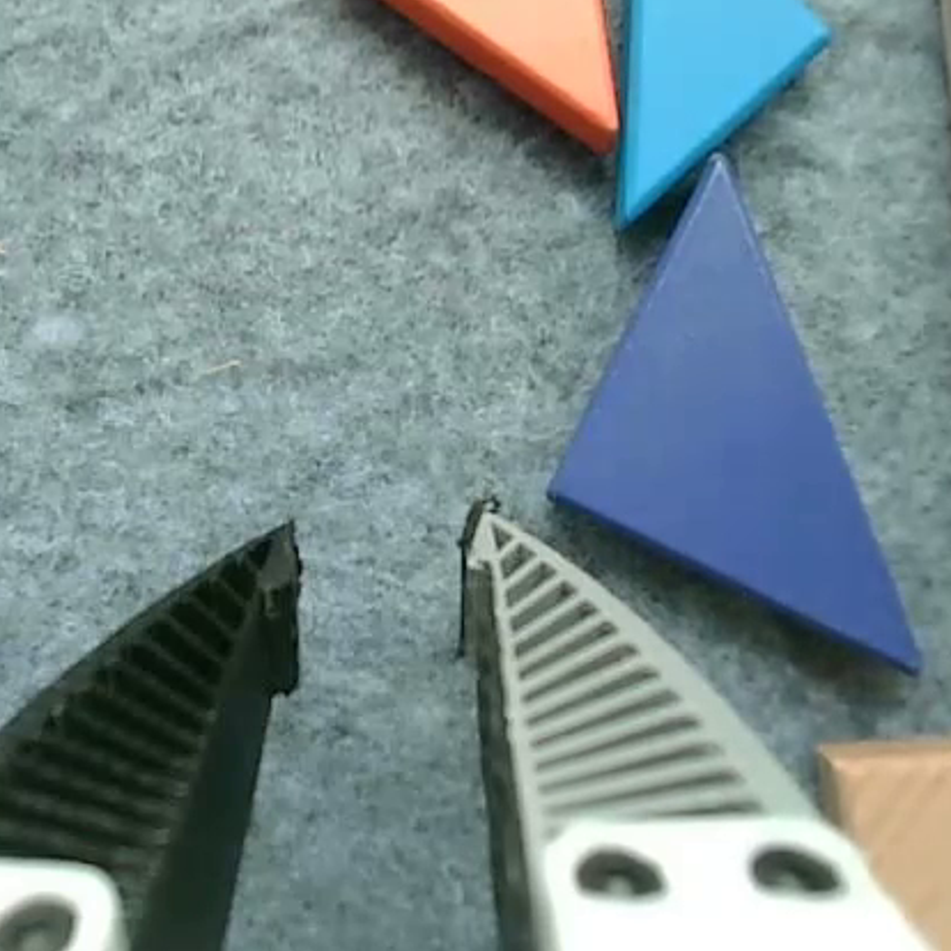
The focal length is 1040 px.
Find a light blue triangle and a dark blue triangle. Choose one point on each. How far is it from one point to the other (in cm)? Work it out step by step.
Light blue triangle: pixel (717, 35), depth ≈ 12.9 cm
Dark blue triangle: pixel (704, 451), depth ≈ 12.4 cm
Gap across the image ≈ 5.1 cm
Depth gap = 12.9 - 12.4 = 0.5 cm
Straight-line distance = √(gap across the image² + depth gap²) = √(5.1² + 0.5²) = 5.1 cm
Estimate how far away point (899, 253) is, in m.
0.13
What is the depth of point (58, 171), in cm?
14.9
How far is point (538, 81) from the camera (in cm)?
13.2
